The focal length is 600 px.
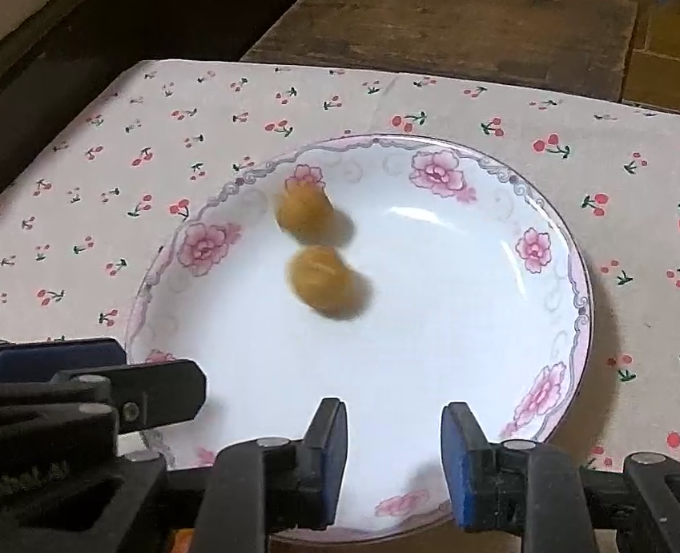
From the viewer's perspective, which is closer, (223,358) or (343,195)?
(223,358)

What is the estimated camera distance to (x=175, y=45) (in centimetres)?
52.1

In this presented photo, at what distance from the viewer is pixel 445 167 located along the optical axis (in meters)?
0.272

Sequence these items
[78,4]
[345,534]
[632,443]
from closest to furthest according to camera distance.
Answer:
[345,534] → [632,443] → [78,4]

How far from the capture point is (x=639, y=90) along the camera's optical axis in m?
0.702

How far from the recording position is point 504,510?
97 mm

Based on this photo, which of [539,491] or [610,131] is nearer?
[539,491]

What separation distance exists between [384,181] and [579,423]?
0.145m

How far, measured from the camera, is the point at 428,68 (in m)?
0.384

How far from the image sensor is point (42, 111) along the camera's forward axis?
41.1 centimetres

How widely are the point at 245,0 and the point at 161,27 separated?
13.4 cm

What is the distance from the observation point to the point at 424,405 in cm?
22.8

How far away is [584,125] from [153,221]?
24.9cm

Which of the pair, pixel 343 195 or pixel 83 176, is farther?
pixel 83 176

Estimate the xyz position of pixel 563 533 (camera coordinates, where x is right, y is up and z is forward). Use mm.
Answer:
(28, -33, 67)

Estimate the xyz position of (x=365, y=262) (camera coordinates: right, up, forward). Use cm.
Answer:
(1.2, 0.6, 27.5)

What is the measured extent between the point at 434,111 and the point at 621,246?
134mm

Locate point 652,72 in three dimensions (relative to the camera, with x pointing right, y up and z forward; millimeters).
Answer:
(431, 288, 717)

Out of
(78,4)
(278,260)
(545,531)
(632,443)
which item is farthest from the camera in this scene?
(78,4)

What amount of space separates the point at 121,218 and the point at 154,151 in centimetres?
5.9

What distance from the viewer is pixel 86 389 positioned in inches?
5.37

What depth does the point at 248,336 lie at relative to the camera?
0.266 meters

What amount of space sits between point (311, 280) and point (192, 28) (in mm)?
398
